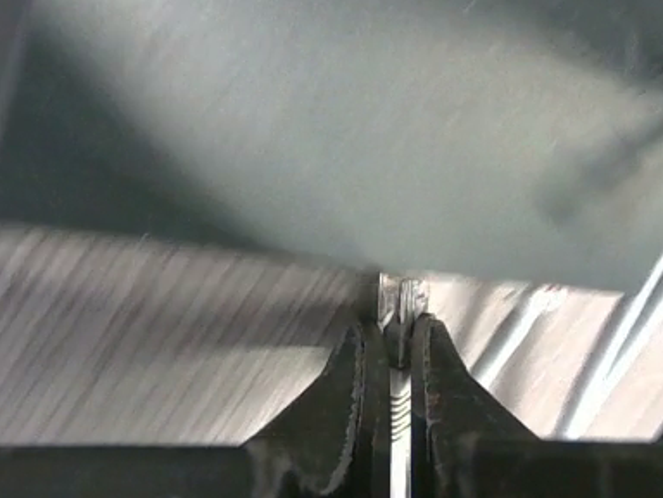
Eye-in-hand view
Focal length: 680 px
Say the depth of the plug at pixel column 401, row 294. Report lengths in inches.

approx. 5.5 in

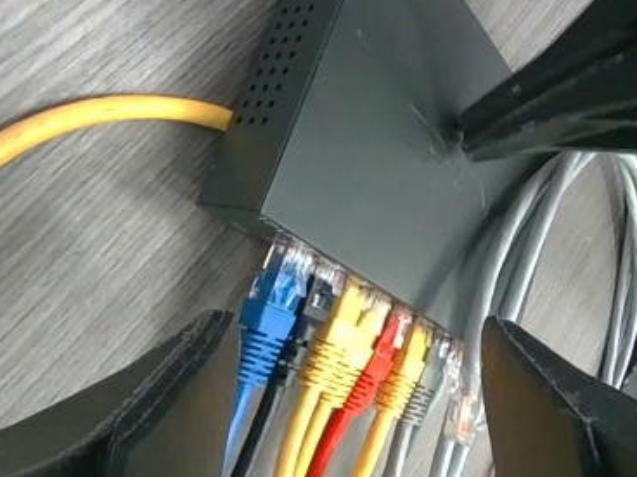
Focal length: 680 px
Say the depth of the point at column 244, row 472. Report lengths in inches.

approx. 7.6 in

